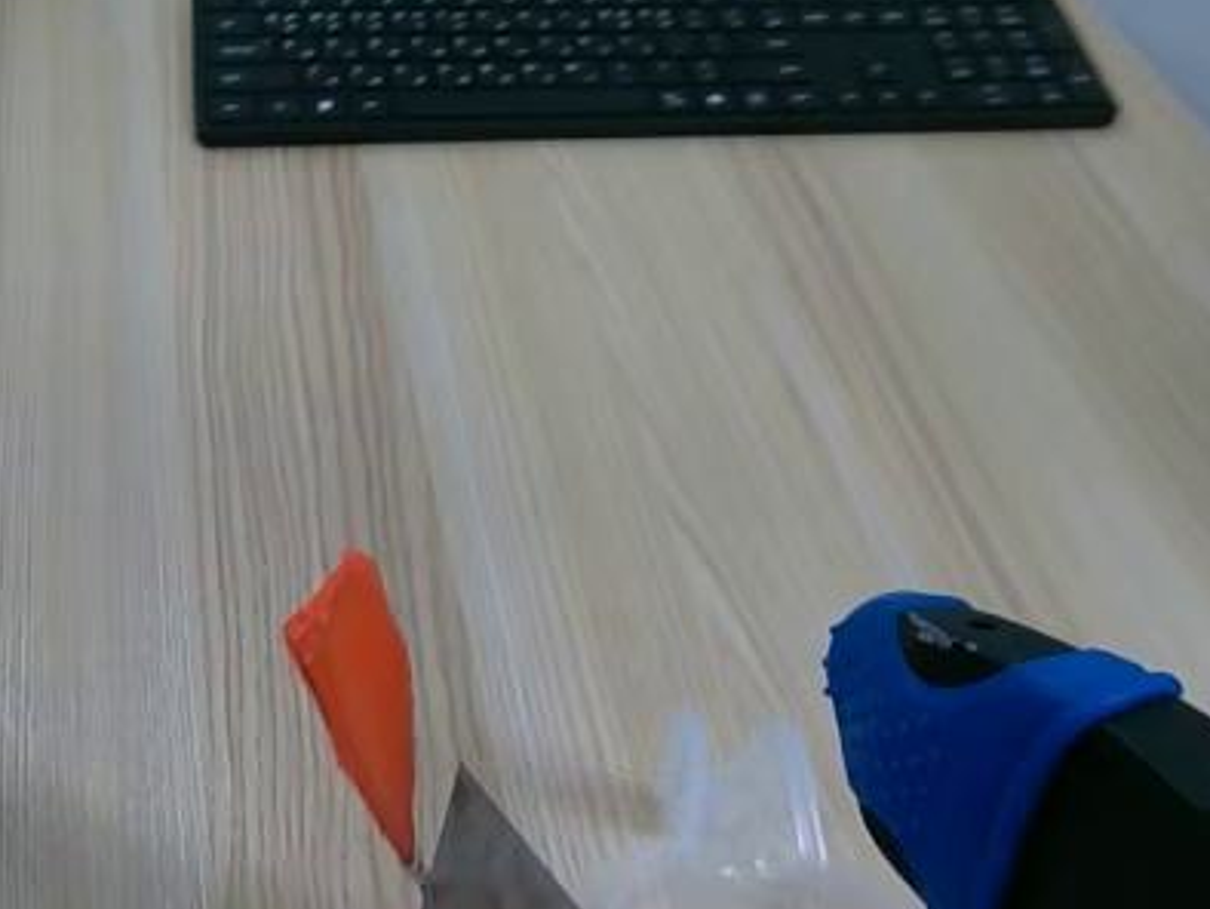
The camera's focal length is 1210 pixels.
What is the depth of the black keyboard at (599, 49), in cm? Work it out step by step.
True size ≈ 41.8 cm
Endpoints: (194, 58), (1075, 40)
Size in the image = √((1075 - 194)² + (58 - 40)²) = 881 px
Depth = focal length · true size / size in the image = 1210 · 41.8 / 881 = 57.4 cm
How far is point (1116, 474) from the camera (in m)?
0.428
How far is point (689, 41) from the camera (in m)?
0.554
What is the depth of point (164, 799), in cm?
33.6
